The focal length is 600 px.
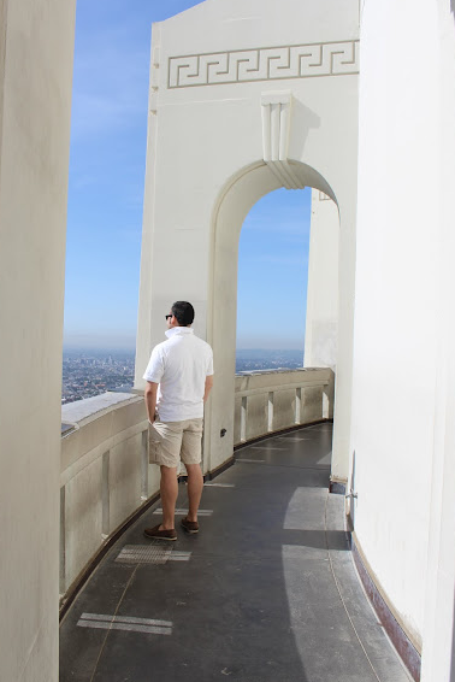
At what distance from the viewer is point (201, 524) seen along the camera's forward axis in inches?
199

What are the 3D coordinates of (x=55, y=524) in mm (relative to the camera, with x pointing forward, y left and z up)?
(2131, 611, -655)

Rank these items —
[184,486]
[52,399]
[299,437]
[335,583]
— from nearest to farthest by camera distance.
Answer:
[52,399]
[335,583]
[184,486]
[299,437]

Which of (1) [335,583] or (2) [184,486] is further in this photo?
(2) [184,486]

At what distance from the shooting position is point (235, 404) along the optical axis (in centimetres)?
829

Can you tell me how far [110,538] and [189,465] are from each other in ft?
2.84

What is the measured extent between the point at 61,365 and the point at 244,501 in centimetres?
397

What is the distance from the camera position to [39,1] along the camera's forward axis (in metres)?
1.68

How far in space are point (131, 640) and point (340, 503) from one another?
3076 mm

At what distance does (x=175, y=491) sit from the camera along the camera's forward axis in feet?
15.5

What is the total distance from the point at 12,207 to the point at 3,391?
463mm

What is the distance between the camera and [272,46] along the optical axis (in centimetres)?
632

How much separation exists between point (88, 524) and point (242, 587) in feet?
3.58

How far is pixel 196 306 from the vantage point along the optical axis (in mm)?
6486

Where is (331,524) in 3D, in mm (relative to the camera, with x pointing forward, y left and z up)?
(5158, -900, -1587)

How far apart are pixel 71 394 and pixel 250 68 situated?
3.95m

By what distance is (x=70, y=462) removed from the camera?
3500mm

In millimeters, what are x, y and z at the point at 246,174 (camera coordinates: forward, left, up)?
(6518, -202, 1806)

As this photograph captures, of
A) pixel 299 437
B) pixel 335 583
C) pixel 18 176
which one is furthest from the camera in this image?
pixel 299 437

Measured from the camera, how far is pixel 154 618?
3.41 metres

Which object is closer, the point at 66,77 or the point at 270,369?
the point at 66,77

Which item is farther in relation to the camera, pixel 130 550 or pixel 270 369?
pixel 270 369

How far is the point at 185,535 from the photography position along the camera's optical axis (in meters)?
4.79
